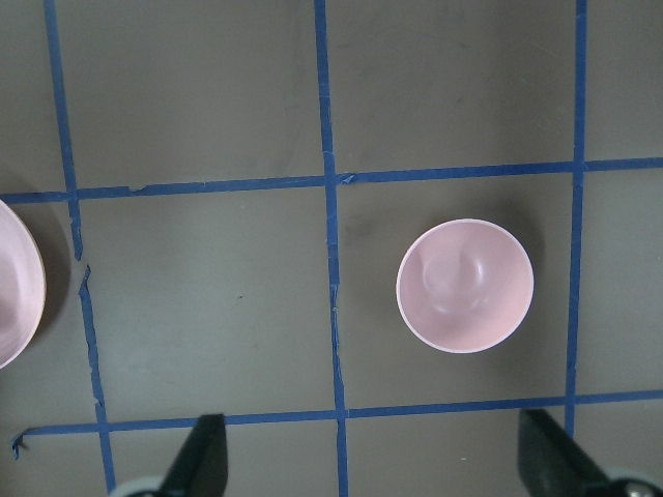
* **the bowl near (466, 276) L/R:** Right.
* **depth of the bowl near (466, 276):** 0.462 meters.
